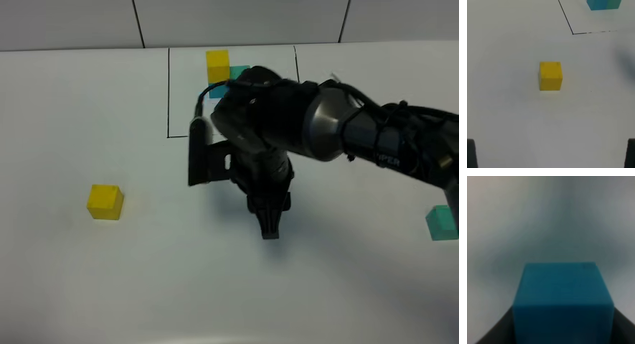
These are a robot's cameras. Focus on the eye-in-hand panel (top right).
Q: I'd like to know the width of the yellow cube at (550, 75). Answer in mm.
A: 43 millimeters
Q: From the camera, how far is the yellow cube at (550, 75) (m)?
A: 0.412 meters
